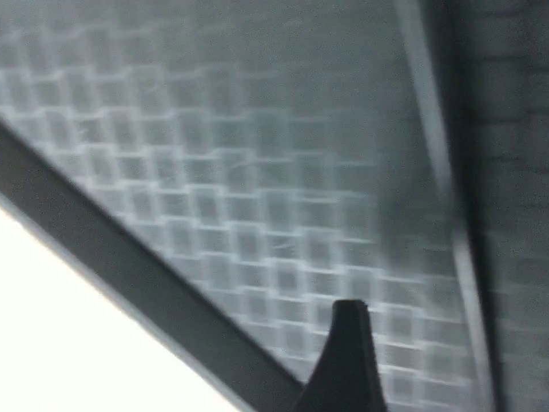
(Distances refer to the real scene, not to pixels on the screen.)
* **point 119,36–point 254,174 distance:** 48 mm
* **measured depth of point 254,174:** 134 mm
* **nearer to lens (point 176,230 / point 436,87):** point 436,87
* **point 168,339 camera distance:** 162 mm
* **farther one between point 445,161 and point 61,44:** point 61,44
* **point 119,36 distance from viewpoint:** 131 mm
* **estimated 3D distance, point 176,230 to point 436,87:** 83 mm
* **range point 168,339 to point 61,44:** 90 mm
